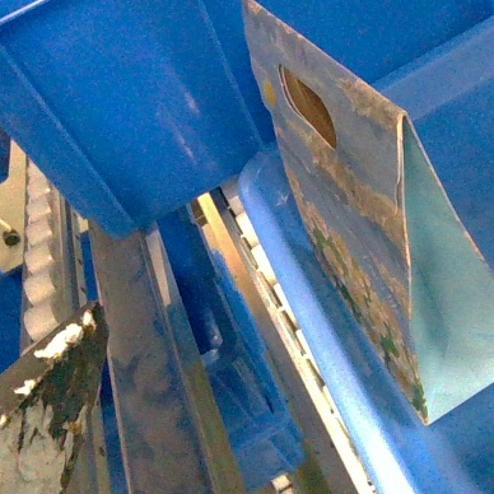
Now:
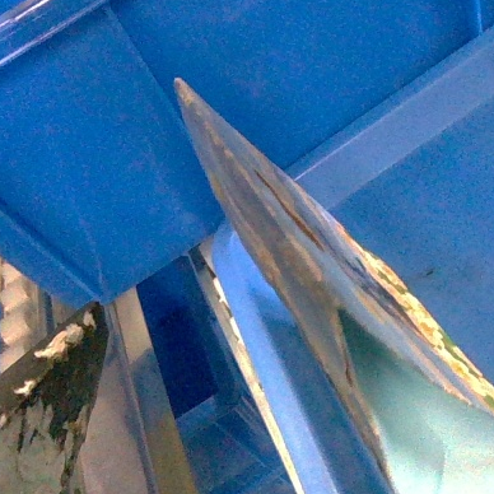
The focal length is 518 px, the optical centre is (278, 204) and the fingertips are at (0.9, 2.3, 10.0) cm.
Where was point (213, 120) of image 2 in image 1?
[277, 31]
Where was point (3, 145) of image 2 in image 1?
[70, 62]
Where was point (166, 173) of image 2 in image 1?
[199, 113]
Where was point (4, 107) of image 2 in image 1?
[77, 25]
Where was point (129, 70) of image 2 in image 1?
[189, 8]
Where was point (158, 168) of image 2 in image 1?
[195, 107]
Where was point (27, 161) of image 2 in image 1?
[89, 80]
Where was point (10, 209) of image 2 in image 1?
[67, 125]
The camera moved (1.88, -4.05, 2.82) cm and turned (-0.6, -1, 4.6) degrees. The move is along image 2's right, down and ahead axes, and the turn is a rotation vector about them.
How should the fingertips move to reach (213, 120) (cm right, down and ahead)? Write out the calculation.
Same point in image 1: (277, 31)
Lens distortion: small
Corrected for the turn = (277, 31) rotated by (0.6, 1, -4.6) degrees = (272, 25)
Shift in y = 25 - 120 = -95 px
Pixels from centre = 25 - 204 = -179 px
Depth = (focal length * move down - pixels from centre * move ahead) / shift = (518 * (-4.05) - (-179) * 2.82) / (-95) = (-2097.9 - (-504.78)) / (-95) = -1593.12 / (-95) = 16.8 cm
Right of the camera = (x - centre x) * depth / focal length = (213 - 278) * 16.8 / 518 = -2.1 cm
Down from the camera = (y - centre y) * depth / focal length = (120 - 204) * 16.8 / 518 = -2.7 cm
Offset = (right, down, depth) - fingertips = (-2.1, -2.7, 16.8) - (0.9, 2.3, 10.0) = (-3.0, -5.0, 6.8) cm
Between the fingers? no
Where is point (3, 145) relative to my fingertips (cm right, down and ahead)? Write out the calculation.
Same point in image 1: (70, 62)
Lens distortion: small
Corrected for the turn = (70, 62) rotated by (0.6, 1, -4.6) degrees = (69, 74)
Shift in y = 74 - 145 = -71 px
Pixels from centre = 74 - 204 = -130 px
Depth = (focal length * move down - pixels from centre * move ahead) / shift = (518 * (-4.05) - (-130) * 2.82) / (-71) = (-2097.9 - (-366.6)) / (-71) = -1731.3 / (-71) = 24.4 cm
Right of the camera = (x - centre x) * depth / focal length = (3 - 278) * 24.4 / 518 = -13.0 cm
Down from the camera = (y - centre y) * depth / focal length = (145 - 204) * 24.4 / 518 = -2.8 cm
Offset = (right, down, depth) - fingertips = (-13.0, -2.8, 24.4) - (0.9, 2.3, 10.0) = (-13.9, -5.1, 14.4) cm
Between the fingers? no
